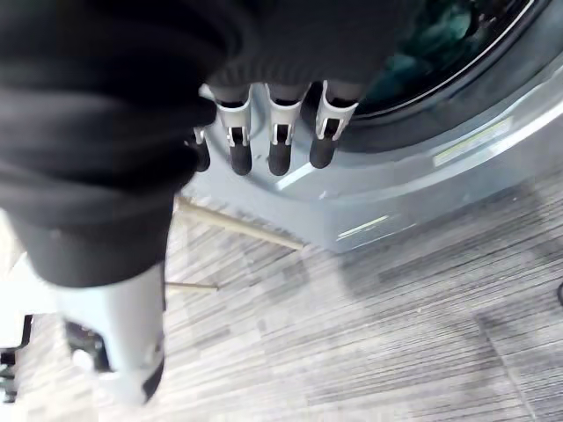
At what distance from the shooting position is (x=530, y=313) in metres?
0.437

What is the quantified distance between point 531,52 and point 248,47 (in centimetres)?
35.1

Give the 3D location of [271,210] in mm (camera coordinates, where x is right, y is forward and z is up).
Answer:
(-5, 353, 21)

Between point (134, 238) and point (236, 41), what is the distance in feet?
0.159

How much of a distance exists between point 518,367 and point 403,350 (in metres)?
0.167

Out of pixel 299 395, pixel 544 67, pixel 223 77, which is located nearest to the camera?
pixel 223 77

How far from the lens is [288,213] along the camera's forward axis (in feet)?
1.210

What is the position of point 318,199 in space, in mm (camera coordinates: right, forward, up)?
(56, 352, 36)

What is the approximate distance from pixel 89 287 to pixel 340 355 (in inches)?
23.79

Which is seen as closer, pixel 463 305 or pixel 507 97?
pixel 507 97

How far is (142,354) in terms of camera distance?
0.077 meters

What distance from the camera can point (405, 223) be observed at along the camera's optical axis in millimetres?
514

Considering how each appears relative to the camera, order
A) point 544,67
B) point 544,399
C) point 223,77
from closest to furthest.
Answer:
1. point 223,77
2. point 544,67
3. point 544,399

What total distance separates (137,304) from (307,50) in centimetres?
7.6

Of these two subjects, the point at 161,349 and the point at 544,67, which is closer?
the point at 161,349

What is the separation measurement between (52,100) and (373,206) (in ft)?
1.315

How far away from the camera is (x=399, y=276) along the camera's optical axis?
546 mm

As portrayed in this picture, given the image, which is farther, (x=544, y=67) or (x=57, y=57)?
(x=544, y=67)

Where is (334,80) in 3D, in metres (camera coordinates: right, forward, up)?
(0.018, 0.082, 0.044)

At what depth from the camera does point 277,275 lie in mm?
703

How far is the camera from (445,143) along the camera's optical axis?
32.0 cm

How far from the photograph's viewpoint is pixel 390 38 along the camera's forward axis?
70mm

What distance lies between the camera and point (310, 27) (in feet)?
0.203
